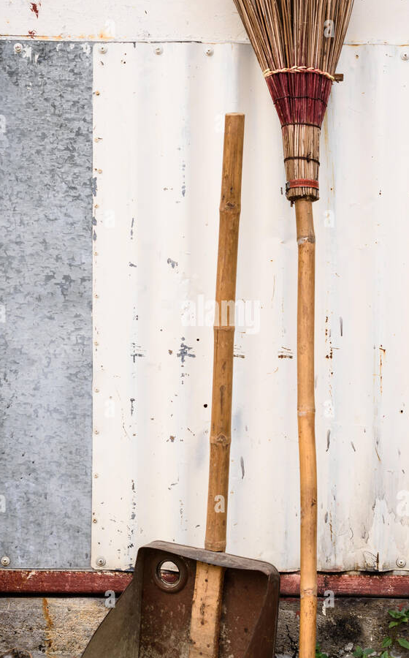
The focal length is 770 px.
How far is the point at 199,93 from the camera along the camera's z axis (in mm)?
3094

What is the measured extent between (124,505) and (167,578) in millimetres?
331

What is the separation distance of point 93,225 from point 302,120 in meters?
0.91

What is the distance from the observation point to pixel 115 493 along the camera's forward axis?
10.1 ft

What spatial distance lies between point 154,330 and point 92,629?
121 cm

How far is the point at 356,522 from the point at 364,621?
40cm

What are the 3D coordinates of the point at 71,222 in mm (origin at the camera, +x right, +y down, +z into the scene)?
(-529, -424, 3108)

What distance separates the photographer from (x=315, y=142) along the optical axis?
9.40 feet

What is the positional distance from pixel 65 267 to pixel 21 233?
0.72ft

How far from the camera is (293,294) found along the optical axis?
3.07 metres

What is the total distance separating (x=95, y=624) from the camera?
9.97 ft

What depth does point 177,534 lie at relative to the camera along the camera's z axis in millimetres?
3057

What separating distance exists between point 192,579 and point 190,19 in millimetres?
2169

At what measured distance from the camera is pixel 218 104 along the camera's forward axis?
3090 mm

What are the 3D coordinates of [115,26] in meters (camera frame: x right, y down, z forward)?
(-0.35, -1.20, 3.10)

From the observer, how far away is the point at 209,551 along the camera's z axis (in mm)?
2744

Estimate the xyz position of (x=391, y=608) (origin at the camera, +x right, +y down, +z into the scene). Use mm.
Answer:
(744, 1110, 3028)

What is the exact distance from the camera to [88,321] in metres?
3.10
